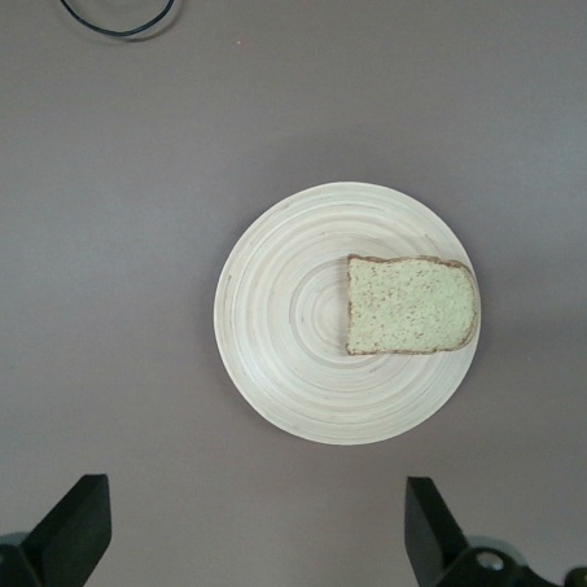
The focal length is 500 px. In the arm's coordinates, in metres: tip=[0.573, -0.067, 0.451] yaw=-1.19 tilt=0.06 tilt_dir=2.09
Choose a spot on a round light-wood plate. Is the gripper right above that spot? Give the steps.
Round light-wood plate: at (285, 311)
Going straight down, the gripper lands at: (302, 332)
Error right in the picture: about -0.019 m
Error up in the picture: about 0.025 m
Picture right, in the arm's axes = (cos(yaw), sin(yaw)) = (cos(-1.19), sin(-1.19)) = (0.372, -0.928)
Picture up, in the arm's axes = (-sin(yaw), cos(yaw)) = (0.928, 0.372)
Move = error right * picture right + error up * picture up = -0.019 * (0.372, -0.928) + 0.025 * (0.928, 0.372) = (0.016, 0.027) m
Goal = tip + move = (0.573, -0.067) + (0.016, 0.027) = (0.589, -0.040) m
Length of the move = sqrt(0.016^2 + 0.027^2) = 0.031 m
Lined up (within 0.02 m)? 0.031 >= 0.02, so no
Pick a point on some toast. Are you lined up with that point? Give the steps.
Toast: at (411, 305)
Going straight down, the gripper lands at: (302, 332)
Error right in the picture: about 0.126 m
Error up in the picture: about 0.034 m
Picture right, in the arm's axes = (cos(yaw), sin(yaw)) = (cos(-1.19), sin(-1.19)) = (0.372, -0.928)
Picture up, in the arm's axes = (-sin(yaw), cos(yaw)) = (0.928, 0.372)
Move = error right * picture right + error up * picture up = 0.126 * (0.372, -0.928) + 0.034 * (0.928, 0.372) = (0.078, -0.104) m
Goal = tip + move = (0.573, -0.067) + (0.078, -0.104) = (0.651, -0.171) m
Length of the move = sqrt(0.078^2 + (-0.104)^2) = 0.130 m
Lined up (within 0.02 m)? 0.130 >= 0.02, so no
